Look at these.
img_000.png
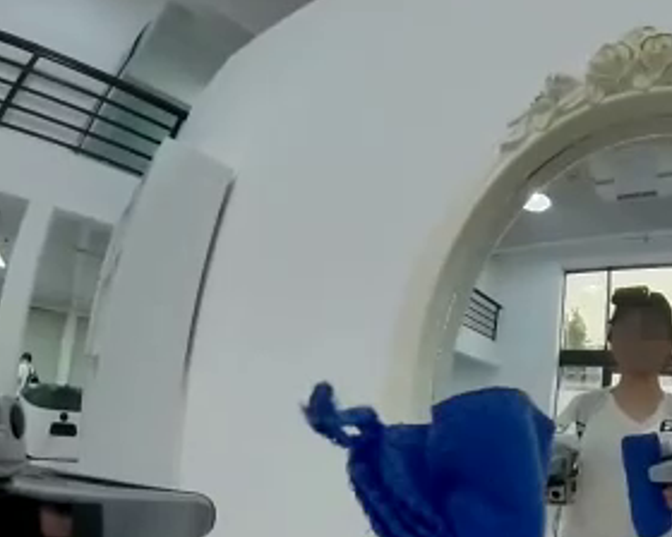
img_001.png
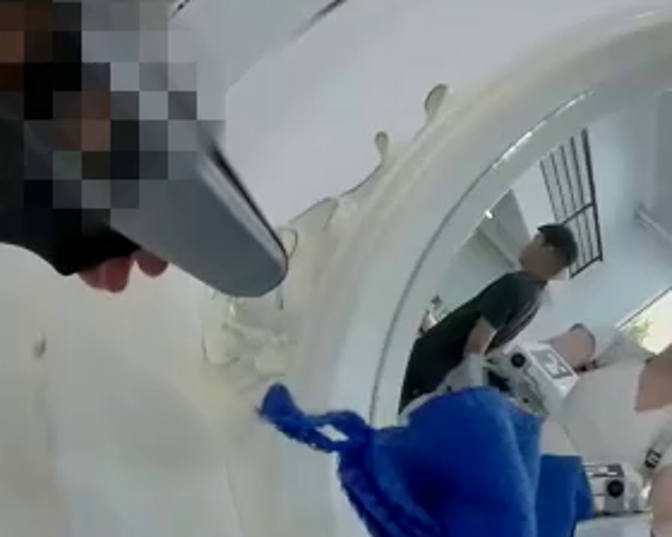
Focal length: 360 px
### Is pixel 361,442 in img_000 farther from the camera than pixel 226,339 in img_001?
No.

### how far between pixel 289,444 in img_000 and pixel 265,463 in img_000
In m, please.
Approximately 0.088 metres.

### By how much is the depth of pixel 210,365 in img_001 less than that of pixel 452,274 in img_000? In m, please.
0.060 metres.

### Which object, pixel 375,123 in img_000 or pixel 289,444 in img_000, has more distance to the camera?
Pixel 375,123 in img_000.

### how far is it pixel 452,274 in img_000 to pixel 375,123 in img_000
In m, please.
Approximately 0.370 metres.

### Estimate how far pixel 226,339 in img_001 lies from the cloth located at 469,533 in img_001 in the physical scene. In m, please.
Approximately 0.281 metres.

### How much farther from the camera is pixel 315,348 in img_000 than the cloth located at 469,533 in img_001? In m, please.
0.474 metres.

